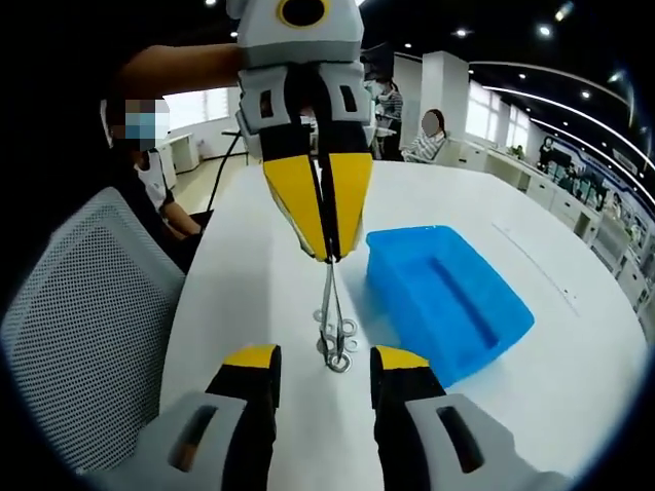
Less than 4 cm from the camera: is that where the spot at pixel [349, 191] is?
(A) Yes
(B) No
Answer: (B) No
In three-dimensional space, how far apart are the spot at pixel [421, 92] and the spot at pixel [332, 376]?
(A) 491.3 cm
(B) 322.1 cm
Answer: (A) 491.3 cm
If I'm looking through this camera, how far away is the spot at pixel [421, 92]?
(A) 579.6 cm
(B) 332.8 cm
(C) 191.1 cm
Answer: (B) 332.8 cm
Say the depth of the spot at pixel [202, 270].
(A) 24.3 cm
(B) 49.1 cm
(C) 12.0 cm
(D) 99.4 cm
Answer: (A) 24.3 cm
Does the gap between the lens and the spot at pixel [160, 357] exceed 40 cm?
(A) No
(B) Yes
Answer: (A) No
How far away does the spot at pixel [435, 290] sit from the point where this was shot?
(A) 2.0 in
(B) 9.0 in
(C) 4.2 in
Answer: (B) 9.0 in
